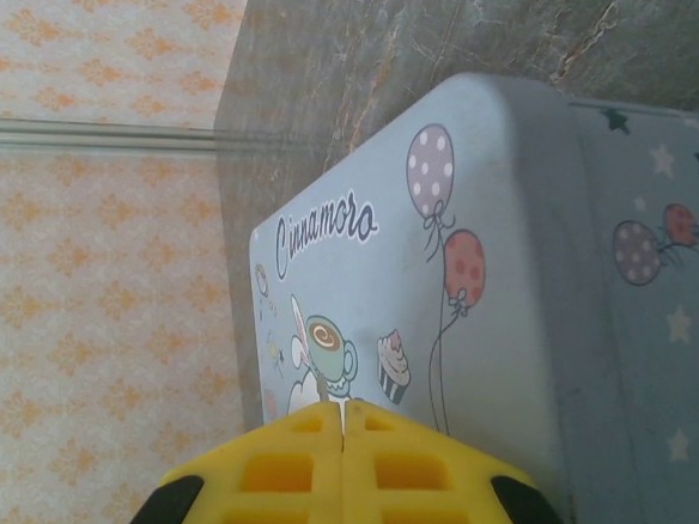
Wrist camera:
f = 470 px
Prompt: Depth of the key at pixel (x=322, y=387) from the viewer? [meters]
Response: 0.145 m

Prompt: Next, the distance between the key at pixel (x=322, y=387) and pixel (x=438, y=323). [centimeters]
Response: 6.9 cm

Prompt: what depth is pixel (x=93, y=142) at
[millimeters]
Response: 719 mm

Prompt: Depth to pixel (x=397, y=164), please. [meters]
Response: 0.097 m

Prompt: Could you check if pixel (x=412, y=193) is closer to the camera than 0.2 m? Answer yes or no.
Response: yes

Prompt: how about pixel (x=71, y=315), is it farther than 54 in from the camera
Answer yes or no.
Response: no

